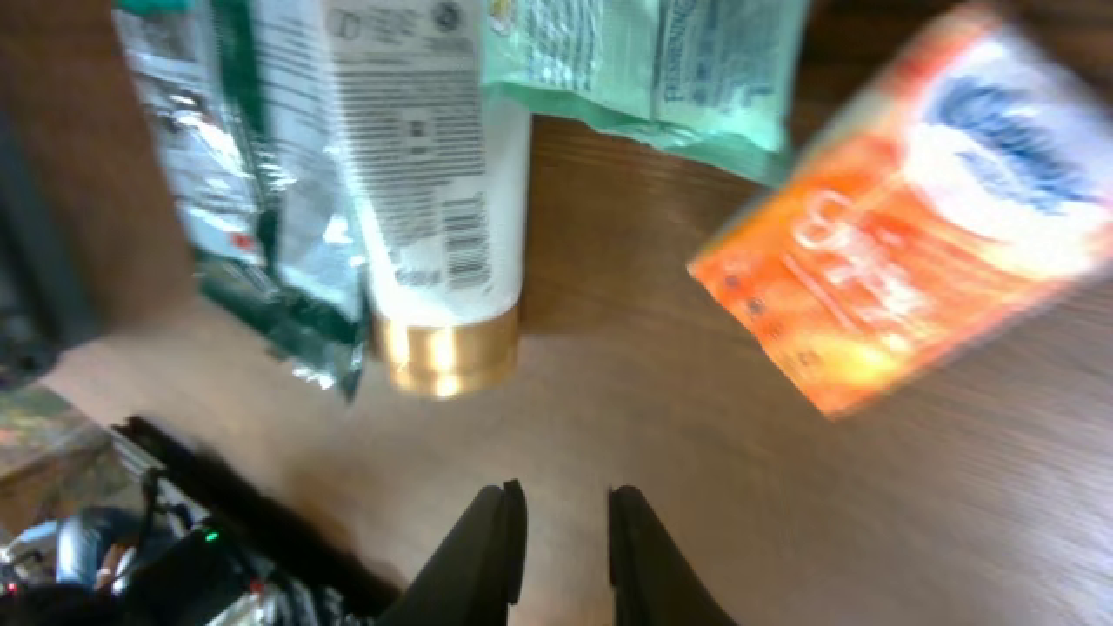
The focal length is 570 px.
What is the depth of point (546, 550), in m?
0.26
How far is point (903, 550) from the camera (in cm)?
16.2
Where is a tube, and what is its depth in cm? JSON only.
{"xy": [430, 141], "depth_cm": 15.1}
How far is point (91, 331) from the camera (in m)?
0.48
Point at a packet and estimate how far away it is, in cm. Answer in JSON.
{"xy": [933, 225], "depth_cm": 10.3}
